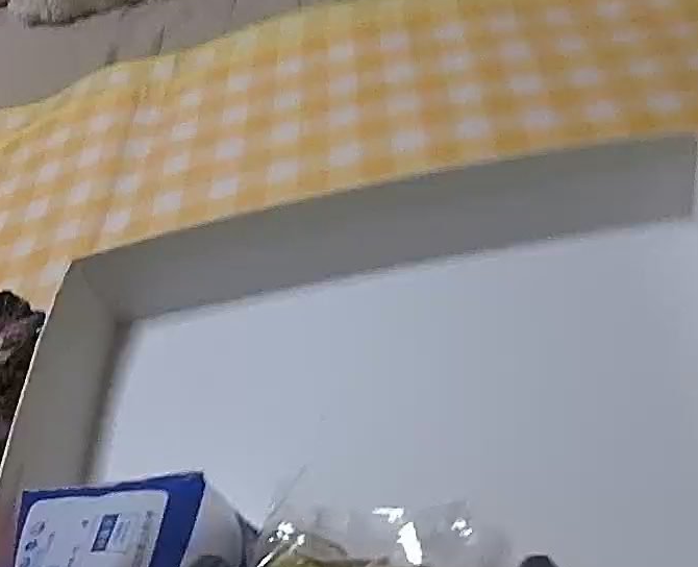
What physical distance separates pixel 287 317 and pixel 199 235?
60 millimetres

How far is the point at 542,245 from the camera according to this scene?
0.371 metres

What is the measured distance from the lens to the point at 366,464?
1.026ft

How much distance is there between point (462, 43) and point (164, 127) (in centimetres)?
22.3

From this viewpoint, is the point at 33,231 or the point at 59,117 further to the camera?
the point at 59,117

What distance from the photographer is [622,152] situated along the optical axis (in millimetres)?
342

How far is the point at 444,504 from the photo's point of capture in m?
0.289

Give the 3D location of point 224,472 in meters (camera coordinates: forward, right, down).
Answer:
(0.328, -0.055, 0.081)

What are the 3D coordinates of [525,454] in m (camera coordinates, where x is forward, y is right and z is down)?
(0.296, 0.070, 0.067)

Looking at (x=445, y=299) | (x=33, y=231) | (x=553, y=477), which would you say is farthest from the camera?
(x=33, y=231)

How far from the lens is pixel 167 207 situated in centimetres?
48.9

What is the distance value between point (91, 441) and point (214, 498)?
0.124m

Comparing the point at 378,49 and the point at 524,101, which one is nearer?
the point at 524,101

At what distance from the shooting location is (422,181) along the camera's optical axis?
1.181 feet

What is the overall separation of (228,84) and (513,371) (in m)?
0.346

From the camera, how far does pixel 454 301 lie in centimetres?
36.1

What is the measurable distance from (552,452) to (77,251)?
0.335 meters

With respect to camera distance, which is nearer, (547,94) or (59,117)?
(547,94)

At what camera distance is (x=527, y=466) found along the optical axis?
0.293m

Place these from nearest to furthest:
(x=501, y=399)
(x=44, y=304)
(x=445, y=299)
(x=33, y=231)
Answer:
(x=501, y=399) < (x=445, y=299) < (x=44, y=304) < (x=33, y=231)

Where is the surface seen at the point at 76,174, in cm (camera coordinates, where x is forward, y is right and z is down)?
(55.1, -20.2, -8.4)

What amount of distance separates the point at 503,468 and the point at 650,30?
0.345 meters

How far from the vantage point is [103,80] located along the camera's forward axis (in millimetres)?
638
